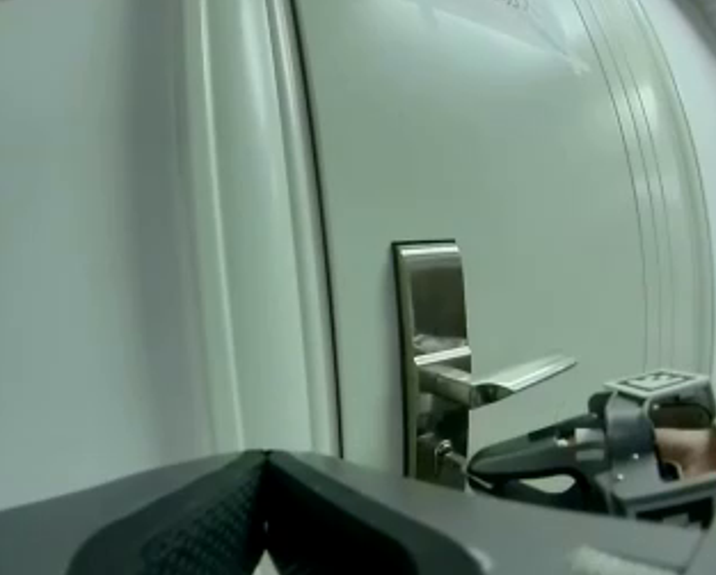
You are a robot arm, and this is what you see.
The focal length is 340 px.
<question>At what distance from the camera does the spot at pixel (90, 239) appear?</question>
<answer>Approx. 19.8 cm.</answer>
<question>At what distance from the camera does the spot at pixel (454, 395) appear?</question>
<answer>Approx. 29.0 cm.</answer>
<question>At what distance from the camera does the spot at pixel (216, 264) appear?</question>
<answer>Approx. 21.7 cm.</answer>
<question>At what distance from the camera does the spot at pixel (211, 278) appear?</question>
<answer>Approx. 21.5 cm.</answer>
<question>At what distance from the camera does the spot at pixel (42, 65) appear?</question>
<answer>Approx. 17.5 cm.</answer>
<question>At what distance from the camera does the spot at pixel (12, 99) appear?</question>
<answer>Approx. 16.5 cm.</answer>
